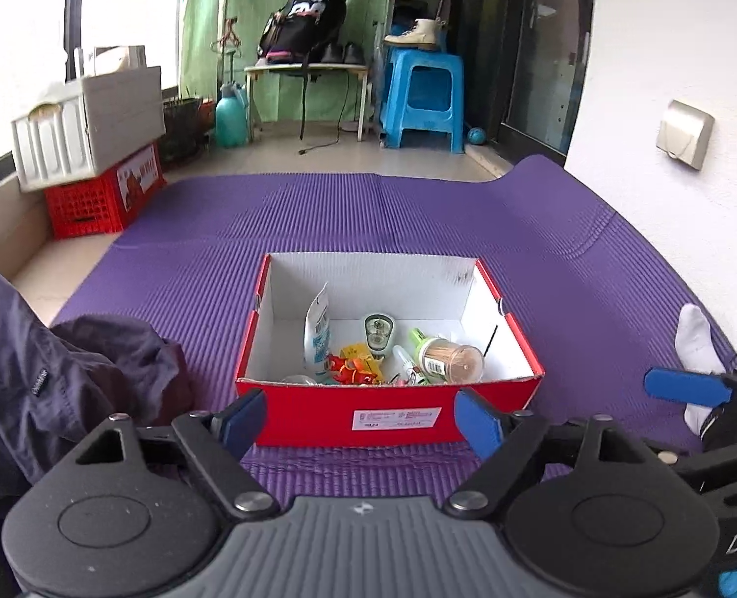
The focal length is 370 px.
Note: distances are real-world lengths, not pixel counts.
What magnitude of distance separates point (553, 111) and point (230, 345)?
156.4 centimetres

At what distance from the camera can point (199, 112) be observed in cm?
118.1

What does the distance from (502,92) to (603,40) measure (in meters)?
0.768

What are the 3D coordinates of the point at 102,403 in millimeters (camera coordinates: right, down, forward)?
(-218, 85, 234)

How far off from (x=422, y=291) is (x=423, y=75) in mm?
1258

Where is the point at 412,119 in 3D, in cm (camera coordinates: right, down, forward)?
(18.2, -73.2, 136.4)

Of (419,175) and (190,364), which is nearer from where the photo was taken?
(190,364)

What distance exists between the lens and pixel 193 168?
3.601 ft

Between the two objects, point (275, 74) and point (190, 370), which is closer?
point (190, 370)

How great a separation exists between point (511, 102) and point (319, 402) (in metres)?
1.527

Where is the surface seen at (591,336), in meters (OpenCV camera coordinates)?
(0.373, 0.061, 0.531)

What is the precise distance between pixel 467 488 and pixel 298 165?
1.202 meters

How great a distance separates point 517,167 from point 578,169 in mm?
277

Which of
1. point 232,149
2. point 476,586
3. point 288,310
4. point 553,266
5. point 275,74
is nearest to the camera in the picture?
point 476,586

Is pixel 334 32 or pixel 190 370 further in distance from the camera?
pixel 334 32

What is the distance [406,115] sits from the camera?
53.31 inches

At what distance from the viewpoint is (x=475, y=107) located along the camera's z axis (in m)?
1.469

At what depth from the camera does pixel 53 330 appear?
0.308 metres

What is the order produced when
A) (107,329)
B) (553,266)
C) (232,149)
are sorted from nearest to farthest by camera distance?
(107,329) < (553,266) < (232,149)

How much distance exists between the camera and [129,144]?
28.25 inches

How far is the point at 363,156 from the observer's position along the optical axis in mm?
1258

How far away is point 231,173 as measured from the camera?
3.464 feet

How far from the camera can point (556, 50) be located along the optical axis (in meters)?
1.151
